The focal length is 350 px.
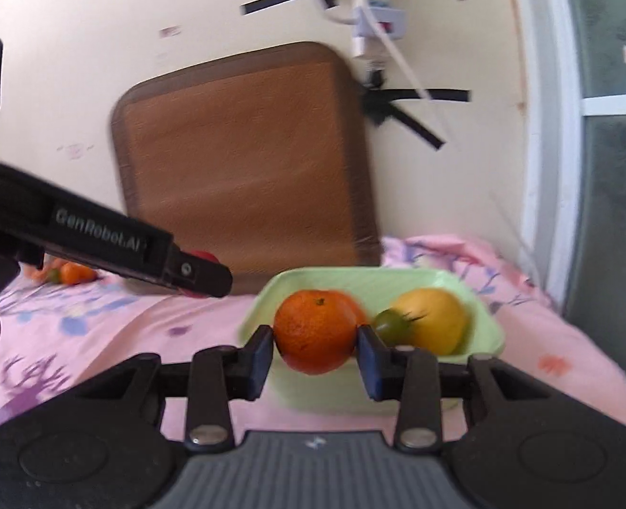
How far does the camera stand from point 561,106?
0.37 metres

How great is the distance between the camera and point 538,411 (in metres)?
0.06

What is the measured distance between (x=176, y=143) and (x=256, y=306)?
0.33 metres

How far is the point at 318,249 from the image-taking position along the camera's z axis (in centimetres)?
49.1

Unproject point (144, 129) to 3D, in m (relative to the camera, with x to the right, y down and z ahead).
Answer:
(-0.254, -0.187, 0.467)

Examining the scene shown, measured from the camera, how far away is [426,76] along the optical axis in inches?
17.54

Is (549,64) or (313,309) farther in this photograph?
(549,64)

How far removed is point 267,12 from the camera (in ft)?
1.40

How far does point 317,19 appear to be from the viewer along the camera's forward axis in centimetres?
42.7

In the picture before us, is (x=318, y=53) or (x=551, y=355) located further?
(x=318, y=53)

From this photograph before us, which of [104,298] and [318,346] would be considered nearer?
[318,346]

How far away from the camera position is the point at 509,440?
5.1 cm

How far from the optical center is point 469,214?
49.8 centimetres

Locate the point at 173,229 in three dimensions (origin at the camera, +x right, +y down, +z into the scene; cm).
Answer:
(-21.0, -3.7, 50.5)

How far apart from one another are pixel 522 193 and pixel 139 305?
1.876 ft

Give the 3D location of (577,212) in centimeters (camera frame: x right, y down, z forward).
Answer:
(34.1, -5.3, 36.4)

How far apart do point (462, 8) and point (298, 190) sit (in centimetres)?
38.5

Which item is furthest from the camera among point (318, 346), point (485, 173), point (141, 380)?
point (485, 173)

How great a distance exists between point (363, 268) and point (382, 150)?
21.6 centimetres

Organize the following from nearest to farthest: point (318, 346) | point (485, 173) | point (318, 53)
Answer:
point (318, 346) → point (318, 53) → point (485, 173)

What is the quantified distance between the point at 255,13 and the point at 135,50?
0.655ft

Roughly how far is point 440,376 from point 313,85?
437 millimetres

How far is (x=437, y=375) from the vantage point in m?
0.08
